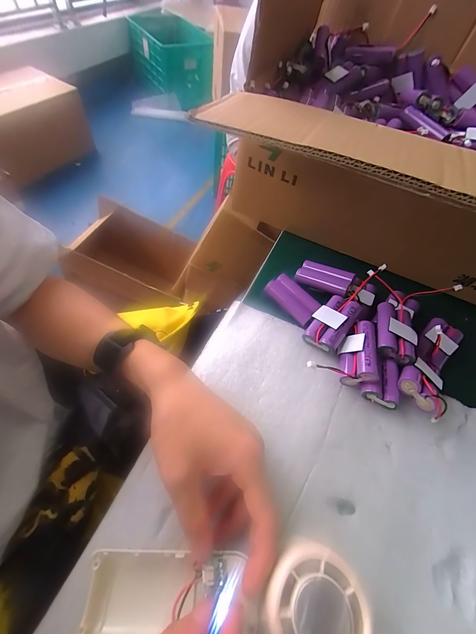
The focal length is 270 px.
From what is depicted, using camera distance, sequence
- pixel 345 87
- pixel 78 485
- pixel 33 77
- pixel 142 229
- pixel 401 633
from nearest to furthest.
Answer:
pixel 401 633
pixel 78 485
pixel 345 87
pixel 142 229
pixel 33 77

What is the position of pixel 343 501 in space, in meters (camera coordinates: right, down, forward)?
(0.086, 0.149, 0.229)

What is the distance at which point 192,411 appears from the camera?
18.7 centimetres

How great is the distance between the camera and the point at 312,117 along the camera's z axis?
263 mm

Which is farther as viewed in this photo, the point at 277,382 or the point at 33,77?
the point at 33,77

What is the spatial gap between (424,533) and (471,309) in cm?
27.6

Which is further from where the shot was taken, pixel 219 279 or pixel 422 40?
pixel 219 279

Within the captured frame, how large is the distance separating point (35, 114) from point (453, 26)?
198.3 cm

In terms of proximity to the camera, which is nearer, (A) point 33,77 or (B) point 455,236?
(B) point 455,236

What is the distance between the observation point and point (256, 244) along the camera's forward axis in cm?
57.5

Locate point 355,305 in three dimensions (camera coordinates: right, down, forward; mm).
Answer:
(128, -14, 295)

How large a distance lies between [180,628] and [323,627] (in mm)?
77

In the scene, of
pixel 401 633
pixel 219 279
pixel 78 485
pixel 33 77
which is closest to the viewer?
pixel 401 633

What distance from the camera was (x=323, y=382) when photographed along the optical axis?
0.273 metres

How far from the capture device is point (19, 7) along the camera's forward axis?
1353 mm

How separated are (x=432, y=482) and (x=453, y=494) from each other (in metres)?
0.017

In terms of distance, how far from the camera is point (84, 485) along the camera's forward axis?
0.283 metres

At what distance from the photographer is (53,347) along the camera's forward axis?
0.277 metres

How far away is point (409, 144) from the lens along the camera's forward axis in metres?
0.238

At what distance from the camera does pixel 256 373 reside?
0.276 m

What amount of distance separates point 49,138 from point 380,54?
6.218 feet

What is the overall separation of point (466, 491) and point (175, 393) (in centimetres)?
25.6

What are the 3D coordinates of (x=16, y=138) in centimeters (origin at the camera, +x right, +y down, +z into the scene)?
(-127.9, -103.5, 148.2)
